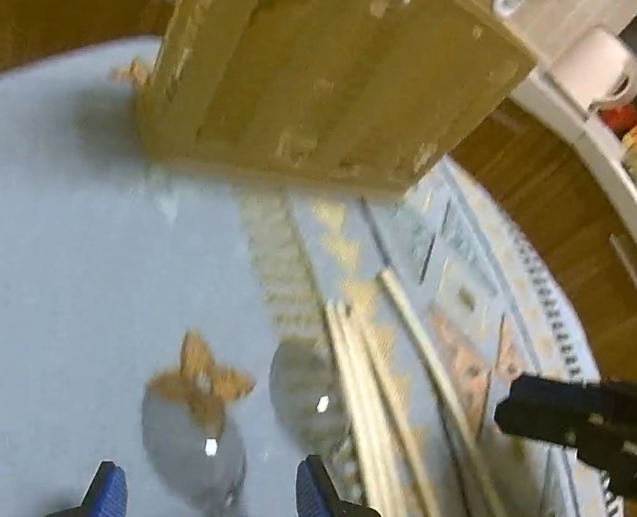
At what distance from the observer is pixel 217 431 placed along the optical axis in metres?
0.158

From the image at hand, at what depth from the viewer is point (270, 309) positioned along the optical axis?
0.204 meters

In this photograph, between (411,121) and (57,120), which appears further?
(411,121)

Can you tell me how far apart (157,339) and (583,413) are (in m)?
0.189

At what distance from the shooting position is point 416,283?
0.907 feet

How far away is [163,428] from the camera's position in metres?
0.147

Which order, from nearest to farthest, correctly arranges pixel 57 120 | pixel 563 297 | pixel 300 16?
pixel 300 16
pixel 57 120
pixel 563 297

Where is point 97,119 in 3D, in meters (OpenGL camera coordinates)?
(-0.112, 0.080, -0.220)

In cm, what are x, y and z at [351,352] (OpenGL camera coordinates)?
(1.6, -4.3, -21.4)

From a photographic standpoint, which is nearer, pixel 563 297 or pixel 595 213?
pixel 563 297

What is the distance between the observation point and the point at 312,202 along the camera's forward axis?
0.871ft

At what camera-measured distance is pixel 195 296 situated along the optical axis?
18.7cm

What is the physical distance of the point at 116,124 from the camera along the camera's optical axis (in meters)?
0.225

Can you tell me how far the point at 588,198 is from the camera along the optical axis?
2.652ft

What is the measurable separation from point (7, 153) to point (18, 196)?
30 millimetres

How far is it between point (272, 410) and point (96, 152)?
149 mm

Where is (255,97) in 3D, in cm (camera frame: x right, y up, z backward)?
(-2.5, 7.4, -20.2)

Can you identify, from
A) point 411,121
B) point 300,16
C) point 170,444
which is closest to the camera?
point 170,444

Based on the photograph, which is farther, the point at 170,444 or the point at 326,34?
the point at 326,34

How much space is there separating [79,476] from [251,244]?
0.132 metres

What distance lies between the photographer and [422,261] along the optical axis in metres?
0.294

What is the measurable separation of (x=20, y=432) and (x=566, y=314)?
17.32 inches

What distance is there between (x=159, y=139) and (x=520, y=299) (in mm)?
290
